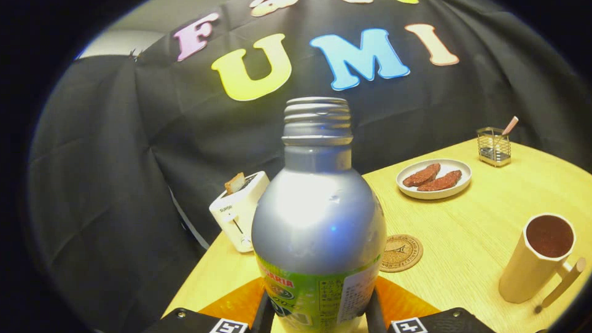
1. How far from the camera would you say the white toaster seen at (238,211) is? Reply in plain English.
419 millimetres or so.
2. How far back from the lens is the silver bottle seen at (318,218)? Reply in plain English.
About 70 millimetres.
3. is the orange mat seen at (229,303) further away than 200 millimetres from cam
No
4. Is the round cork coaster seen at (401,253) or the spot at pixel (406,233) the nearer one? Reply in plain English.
The round cork coaster seen at (401,253) is nearer.
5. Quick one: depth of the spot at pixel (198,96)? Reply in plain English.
About 738 millimetres.
